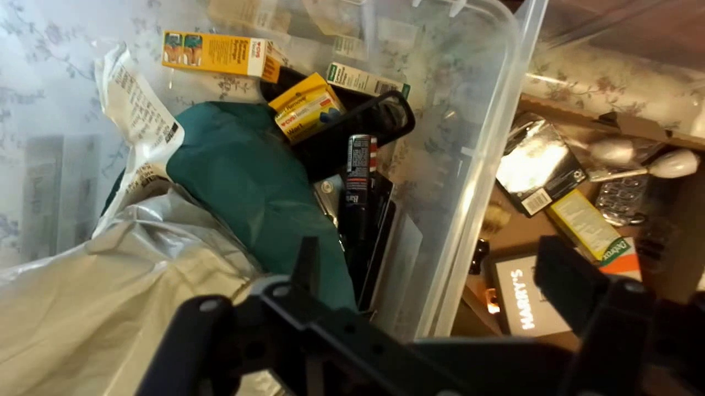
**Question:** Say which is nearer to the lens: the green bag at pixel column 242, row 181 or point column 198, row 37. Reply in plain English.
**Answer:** I'd say the green bag at pixel column 242, row 181.

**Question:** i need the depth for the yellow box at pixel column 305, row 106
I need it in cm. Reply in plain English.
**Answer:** Looks like 51.3 centimetres.

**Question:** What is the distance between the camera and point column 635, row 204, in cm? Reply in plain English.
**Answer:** It's about 55.8 centimetres away.

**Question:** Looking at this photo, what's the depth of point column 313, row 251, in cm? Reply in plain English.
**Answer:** The depth is 14.2 centimetres.

